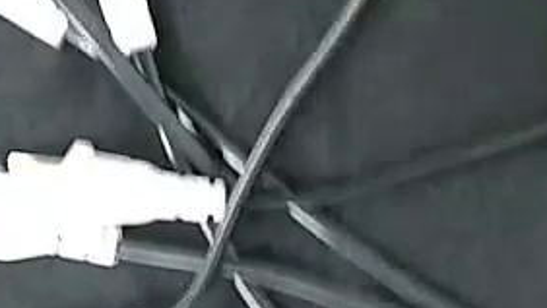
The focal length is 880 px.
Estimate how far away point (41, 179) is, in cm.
20.8
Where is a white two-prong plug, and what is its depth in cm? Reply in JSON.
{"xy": [45, 206], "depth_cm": 21.0}
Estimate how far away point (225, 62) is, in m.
0.204
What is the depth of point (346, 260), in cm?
21.2
